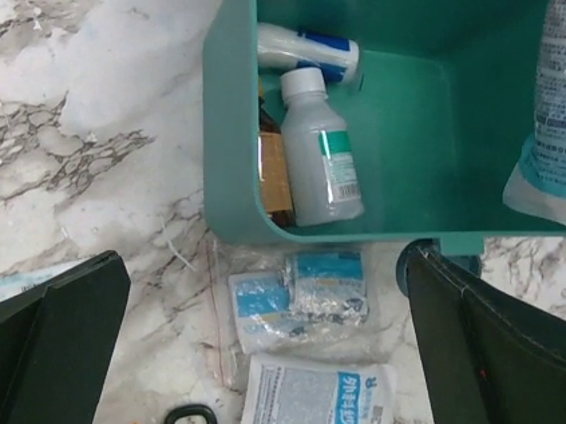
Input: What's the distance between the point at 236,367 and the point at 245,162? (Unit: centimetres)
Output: 15.8 centimetres
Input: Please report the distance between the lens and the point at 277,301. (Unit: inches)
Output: 13.4 inches
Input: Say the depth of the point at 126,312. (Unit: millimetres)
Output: 318 millimetres
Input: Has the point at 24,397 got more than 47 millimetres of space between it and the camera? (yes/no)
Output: yes
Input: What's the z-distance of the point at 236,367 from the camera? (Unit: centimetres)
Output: 33.7 centimetres
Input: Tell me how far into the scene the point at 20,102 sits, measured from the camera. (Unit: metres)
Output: 0.308 metres
